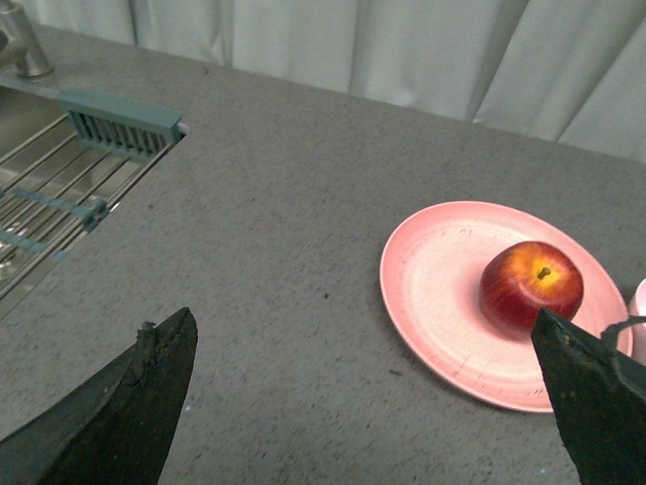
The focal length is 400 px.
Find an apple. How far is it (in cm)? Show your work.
Location: (530, 277)
Edge pixels: (480, 300), (578, 271)
Apparent span = √((578 − 480)² + (300 − 271)²) = 102 px
True span ≈ 8.0 cm
Depth = focal length × true span ÷ apparent span = 400 × 8.0 ÷ 102 = 31.4 cm
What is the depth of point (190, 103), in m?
0.61
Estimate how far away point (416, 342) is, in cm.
34.8
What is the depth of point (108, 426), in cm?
6.6
